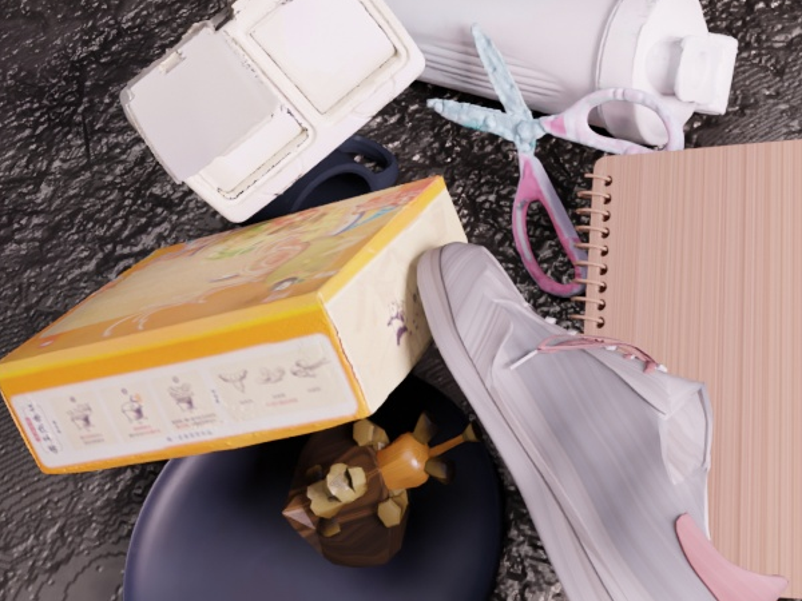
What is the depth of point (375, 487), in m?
0.553
